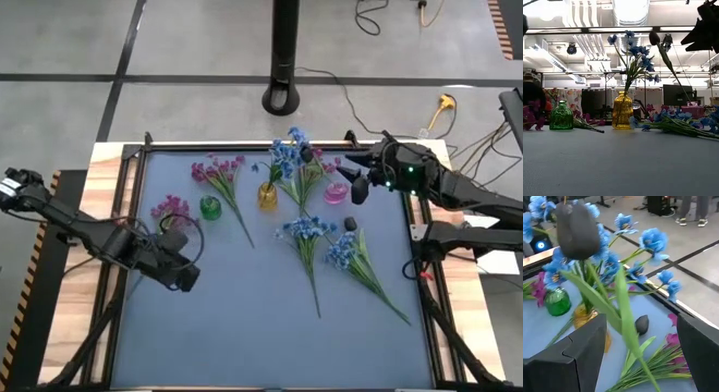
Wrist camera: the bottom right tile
The dark purple tulip seen at column 577, row 229 sits ten centimetres from the gripper's fingertips.
